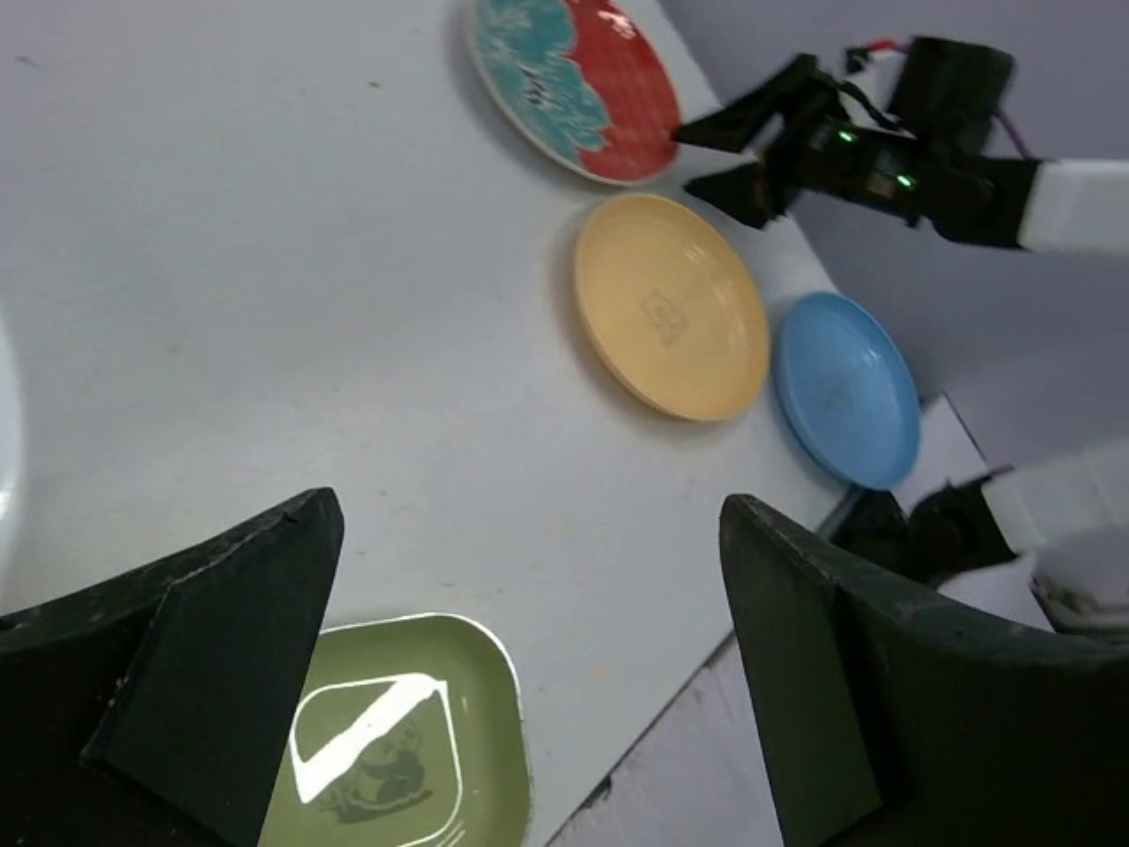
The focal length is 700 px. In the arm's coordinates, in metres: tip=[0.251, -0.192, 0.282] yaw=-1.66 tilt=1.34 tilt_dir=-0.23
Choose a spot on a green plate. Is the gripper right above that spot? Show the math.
Green plate: pixel (406, 750)
Where the gripper would land: (274, 636)
Gap right in the image ≈ 0.077 m
Gap up in the image ≈ -0.054 m
Image right, in the arm's axes = (cos(yaw), sin(yaw)) = (cos(-1.66), sin(-1.66)) = (-0.089, -0.996)
Image up, in the arm's axes = (-sin(yaw), cos(yaw)) = (0.996, -0.089)
Move = gap right × image right + gap up × image up = 0.077 × (-0.089, -0.996) + (-0.054) × (0.996, -0.089) = (-0.061, -0.072) m
Target = tip + move = (0.251, -0.192) + (-0.061, -0.072) = (0.190, -0.264) m
Distance to move = √((-0.061)² + (-0.072)²) = 0.094 m
Lined up (within 0.02 m)? 0.094 ≥ 0.02, so no
